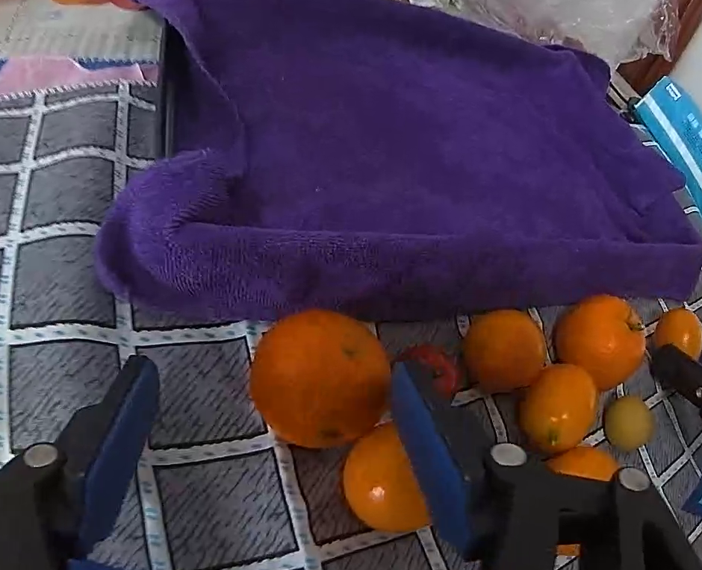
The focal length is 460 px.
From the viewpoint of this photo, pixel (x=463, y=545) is 0.068m away.
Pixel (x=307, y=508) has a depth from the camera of 0.120m.
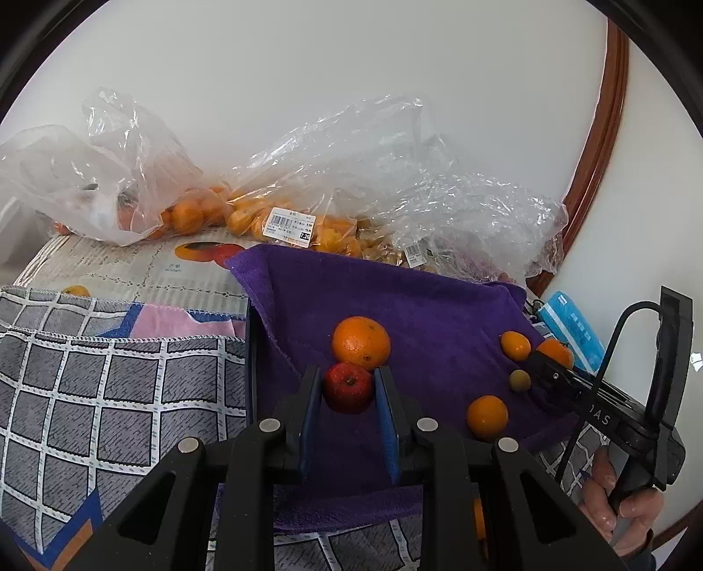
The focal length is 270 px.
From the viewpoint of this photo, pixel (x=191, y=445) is 0.061m away.
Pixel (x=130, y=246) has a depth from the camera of 0.207m.
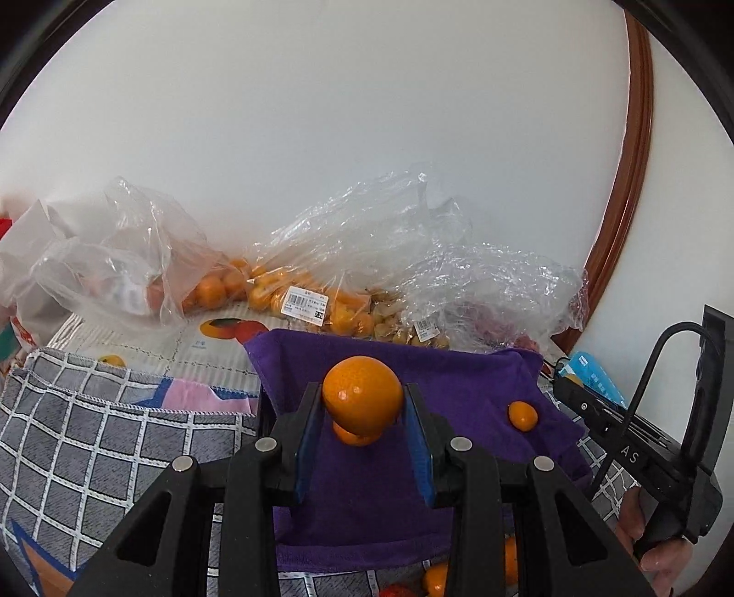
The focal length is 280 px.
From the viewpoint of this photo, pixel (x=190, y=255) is 0.239m away.
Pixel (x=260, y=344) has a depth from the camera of 0.240m.
